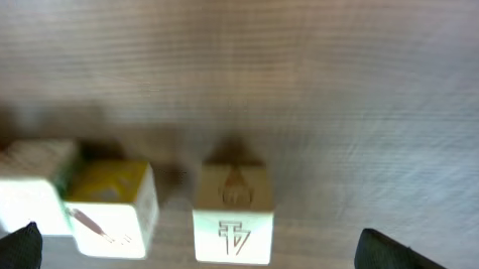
Camera-to-pale block near 234,195 range?
A) 2.5 inches
B) 5.3 inches
C) 3.6 inches
B) 5.3 inches
Whether the pale block near 234,195 is to the gripper's right.
A) Yes
B) No
A) Yes
